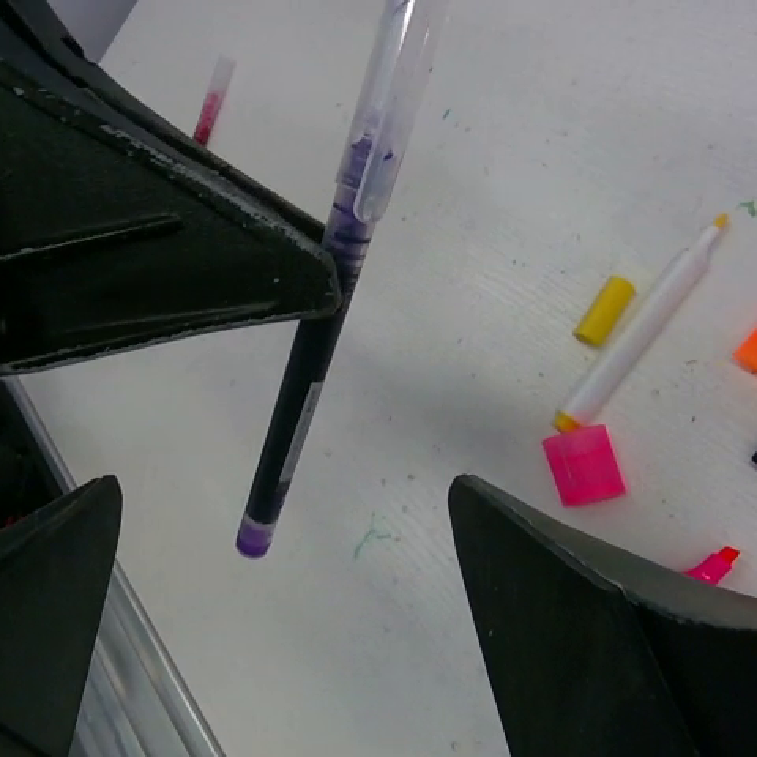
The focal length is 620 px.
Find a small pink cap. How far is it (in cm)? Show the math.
Location: (581, 456)
Endpoints: (572, 432), (595, 500)
Apparent size = √((595 − 572)² + (500 − 432)²) = 72 px
Actual size ≈ 3.0 cm
Depth = focal length × actual size ÷ apparent size = 620 × 3.0 ÷ 72 = 25.8 cm
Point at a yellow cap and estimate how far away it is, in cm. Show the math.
Location: (615, 295)
Endpoints: (585, 342), (625, 281)
Apparent size = √((625 − 585)² + (342 − 281)²) = 73 px
Actual size ≈ 3.1 cm
Depth = focal length × actual size ÷ apparent size = 620 × 3.1 ÷ 73 = 26.3 cm
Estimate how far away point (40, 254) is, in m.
0.132
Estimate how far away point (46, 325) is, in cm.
13.8
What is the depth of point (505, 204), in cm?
31.8
